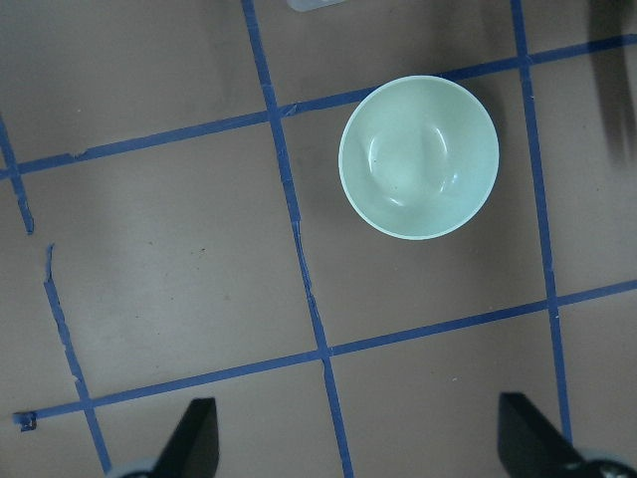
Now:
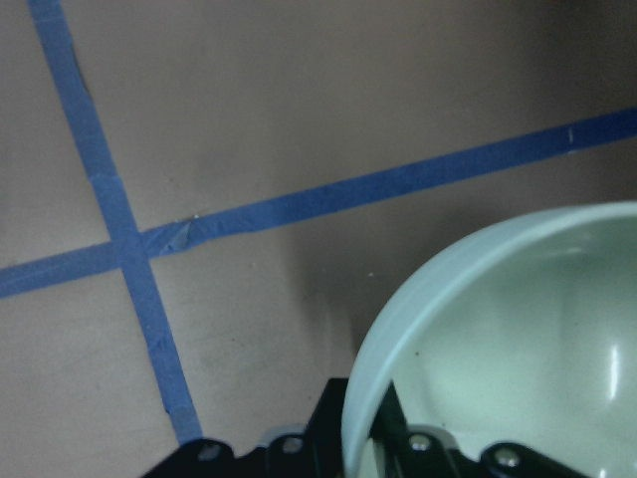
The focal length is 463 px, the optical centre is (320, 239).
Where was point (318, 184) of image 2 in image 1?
[345, 91]
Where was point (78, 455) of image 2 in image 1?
[244, 199]
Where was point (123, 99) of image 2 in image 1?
[276, 56]
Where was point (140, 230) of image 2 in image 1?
[278, 106]
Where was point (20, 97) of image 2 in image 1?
[239, 53]
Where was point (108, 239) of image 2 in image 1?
[266, 109]
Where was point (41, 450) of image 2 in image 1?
[230, 196]
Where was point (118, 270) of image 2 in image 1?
[268, 121]
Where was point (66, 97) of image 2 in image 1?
[256, 54]
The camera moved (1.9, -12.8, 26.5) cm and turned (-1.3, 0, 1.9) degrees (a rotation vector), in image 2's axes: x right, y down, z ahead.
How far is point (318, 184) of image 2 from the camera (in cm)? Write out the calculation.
In image 1: (345, 91)
Lens distortion: small
Corrected for the turn = (345, 91) rotated by (1.3, 0, -1.9) degrees = (340, 79)
Disparity in y = 79 - 184 = -105 px
Pixels from centre = 79 - 239 = -160 px
Depth = (focal length × move down - pixels from centre × move ahead) / disparity = (463 × (-12.8) - (-160) × 26.5) / (-105) = (-5926.4 - (-4240)) / (-105) = -1686.4 / (-105) = 16.1 cm
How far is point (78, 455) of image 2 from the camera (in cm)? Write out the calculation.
In image 1: (244, 199)
Lens distortion: small
Corrected for the turn = (244, 199) rotated by (1.3, 0, -1.9) degrees = (242, 191)
Disparity in y = 191 - 455 = -264 px
Pixels from centre = 191 - 239 = -48 px
Depth = (focal length × move down - pixels from centre × move ahead) / disparity = (463 × (-12.8) - (-48) × 26.5) / (-264) = (-5926.4 - (-1272)) / (-264) = -4654.4 / (-264) = 17.6 cm
